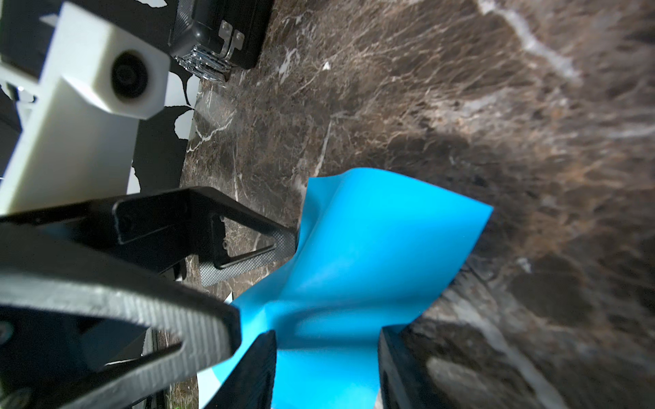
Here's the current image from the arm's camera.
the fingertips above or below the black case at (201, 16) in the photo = below
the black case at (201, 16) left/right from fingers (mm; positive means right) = -117
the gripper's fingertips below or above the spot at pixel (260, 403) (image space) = above
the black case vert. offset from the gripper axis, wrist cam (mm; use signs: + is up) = +144
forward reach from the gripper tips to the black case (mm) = 203
